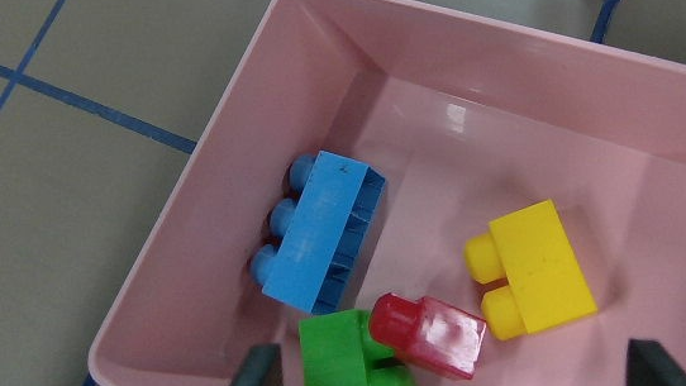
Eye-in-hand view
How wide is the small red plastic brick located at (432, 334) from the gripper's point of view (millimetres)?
about 36 mm
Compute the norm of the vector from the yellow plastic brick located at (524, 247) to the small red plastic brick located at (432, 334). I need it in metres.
about 0.067 m
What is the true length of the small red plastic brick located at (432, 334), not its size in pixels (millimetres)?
about 60 mm
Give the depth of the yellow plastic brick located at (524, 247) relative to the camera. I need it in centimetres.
about 31.6 cm
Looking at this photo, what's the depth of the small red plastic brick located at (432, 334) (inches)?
about 12.2 in
